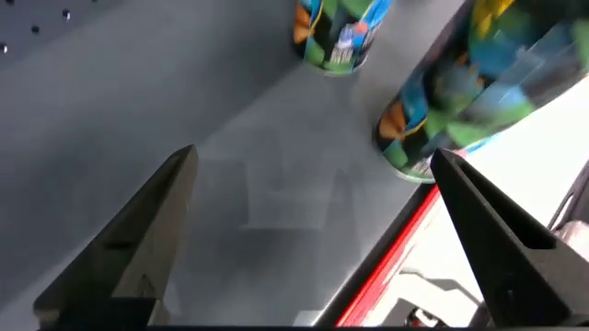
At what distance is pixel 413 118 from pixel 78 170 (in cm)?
21.2

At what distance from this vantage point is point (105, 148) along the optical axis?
0.203 metres

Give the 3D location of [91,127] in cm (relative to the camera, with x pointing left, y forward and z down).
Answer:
(14.1, 20.8, -3.2)

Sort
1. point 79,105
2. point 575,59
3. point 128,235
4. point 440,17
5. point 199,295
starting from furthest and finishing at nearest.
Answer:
point 440,17 > point 79,105 > point 199,295 > point 575,59 > point 128,235

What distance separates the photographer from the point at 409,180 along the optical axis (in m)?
0.211

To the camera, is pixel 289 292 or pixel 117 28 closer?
pixel 289 292

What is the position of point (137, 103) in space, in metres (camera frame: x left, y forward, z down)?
(0.114, 0.219, -0.051)

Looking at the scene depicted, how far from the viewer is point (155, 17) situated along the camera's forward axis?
0.831 feet

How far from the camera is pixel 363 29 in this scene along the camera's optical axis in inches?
8.23

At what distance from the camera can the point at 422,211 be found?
207 millimetres

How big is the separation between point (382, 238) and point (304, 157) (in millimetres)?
75

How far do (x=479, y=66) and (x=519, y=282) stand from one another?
89mm

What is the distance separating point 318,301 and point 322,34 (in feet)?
0.588

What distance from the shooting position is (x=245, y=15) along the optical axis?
263 mm

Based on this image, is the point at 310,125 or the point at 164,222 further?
the point at 310,125

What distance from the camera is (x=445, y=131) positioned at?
0.531 ft

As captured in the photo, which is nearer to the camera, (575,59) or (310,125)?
(575,59)

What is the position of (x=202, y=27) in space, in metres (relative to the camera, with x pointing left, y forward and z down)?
(0.078, 0.253, -0.124)

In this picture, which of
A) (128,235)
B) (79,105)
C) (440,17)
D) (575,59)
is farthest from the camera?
(440,17)

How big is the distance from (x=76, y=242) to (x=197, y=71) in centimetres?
14.3

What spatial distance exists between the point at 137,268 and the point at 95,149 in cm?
16.3

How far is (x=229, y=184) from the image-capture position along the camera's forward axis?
0.199m

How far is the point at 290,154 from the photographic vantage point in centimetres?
21.1
